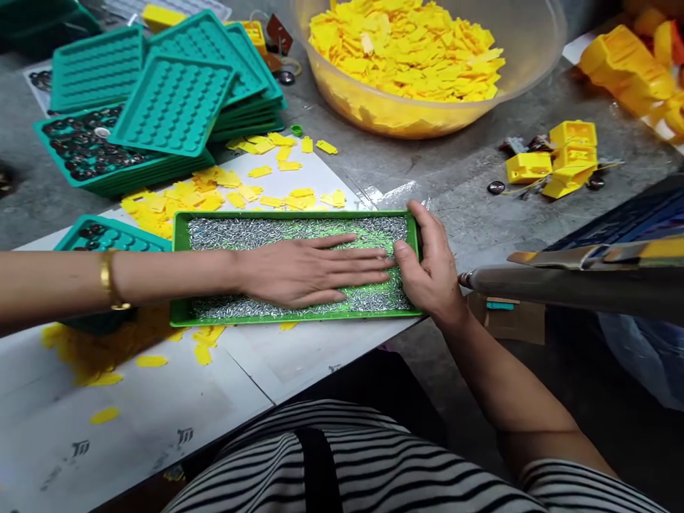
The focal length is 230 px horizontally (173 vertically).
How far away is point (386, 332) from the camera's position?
0.267 metres

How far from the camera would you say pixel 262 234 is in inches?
10.13

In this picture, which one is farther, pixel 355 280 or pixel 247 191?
pixel 247 191

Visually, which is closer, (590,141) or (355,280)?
(355,280)

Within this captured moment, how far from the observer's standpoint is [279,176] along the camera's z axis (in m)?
0.282

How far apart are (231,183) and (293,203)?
7.8cm

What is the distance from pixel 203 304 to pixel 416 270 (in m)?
0.220

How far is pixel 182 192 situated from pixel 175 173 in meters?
0.029

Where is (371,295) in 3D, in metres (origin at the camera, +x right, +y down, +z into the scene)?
(0.034, 0.057, 0.257)

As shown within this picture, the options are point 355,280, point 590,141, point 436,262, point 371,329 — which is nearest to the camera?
point 436,262

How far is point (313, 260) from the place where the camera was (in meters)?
0.230

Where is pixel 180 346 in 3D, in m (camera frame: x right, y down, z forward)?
(-0.175, 0.129, 0.252)

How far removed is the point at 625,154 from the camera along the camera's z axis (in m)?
0.322

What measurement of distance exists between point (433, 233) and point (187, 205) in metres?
0.270

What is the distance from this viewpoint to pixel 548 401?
0.743 ft

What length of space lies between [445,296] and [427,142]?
0.869 ft

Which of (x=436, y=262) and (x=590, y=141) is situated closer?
(x=436, y=262)

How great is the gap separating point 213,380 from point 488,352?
0.288m

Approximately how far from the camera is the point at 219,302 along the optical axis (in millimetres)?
245

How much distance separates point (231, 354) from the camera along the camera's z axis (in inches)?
10.03

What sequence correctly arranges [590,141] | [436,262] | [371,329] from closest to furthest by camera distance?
[436,262] → [371,329] → [590,141]

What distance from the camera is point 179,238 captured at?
0.234m

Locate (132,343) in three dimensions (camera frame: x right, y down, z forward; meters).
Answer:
(-0.219, 0.120, 0.244)
